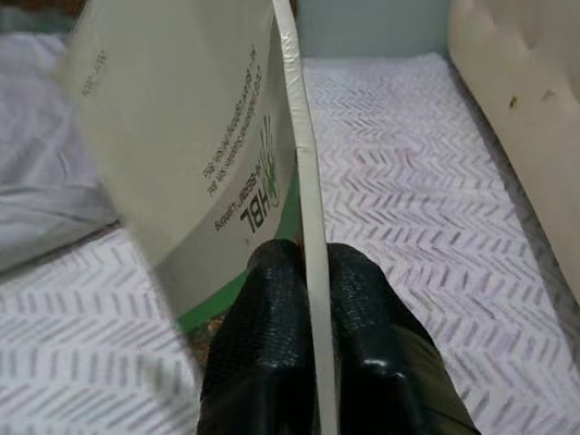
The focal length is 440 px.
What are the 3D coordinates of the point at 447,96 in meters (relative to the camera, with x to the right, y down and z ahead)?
(0.288, -0.221, 0.820)

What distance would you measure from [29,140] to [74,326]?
0.430 meters

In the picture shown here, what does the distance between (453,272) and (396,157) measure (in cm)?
24.4

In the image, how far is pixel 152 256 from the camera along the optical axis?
0.683 ft

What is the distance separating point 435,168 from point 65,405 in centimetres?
52.4

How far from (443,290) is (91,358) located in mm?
336

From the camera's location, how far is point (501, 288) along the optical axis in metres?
0.441

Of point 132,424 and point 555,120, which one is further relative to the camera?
point 555,120

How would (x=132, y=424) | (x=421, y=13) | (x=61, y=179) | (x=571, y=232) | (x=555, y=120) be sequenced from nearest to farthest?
(x=132, y=424) → (x=571, y=232) → (x=555, y=120) → (x=61, y=179) → (x=421, y=13)

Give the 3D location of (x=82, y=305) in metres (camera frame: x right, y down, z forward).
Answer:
(-0.207, 0.087, 0.434)

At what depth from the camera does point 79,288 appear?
452 millimetres

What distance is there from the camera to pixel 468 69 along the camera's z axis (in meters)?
0.750

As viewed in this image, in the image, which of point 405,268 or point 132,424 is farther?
point 405,268

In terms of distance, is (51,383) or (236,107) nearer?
(236,107)

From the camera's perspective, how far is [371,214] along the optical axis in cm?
54.2

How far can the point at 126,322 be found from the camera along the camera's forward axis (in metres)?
0.415

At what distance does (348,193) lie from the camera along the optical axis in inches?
23.02

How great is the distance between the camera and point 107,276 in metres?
0.467

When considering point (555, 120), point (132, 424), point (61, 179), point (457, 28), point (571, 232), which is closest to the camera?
point (132, 424)

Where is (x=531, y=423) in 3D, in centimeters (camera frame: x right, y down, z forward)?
(18.3, 15.6, 33.6)

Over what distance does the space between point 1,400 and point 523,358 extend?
0.442 m

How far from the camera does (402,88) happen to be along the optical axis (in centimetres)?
85.6

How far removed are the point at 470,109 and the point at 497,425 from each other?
57.9cm
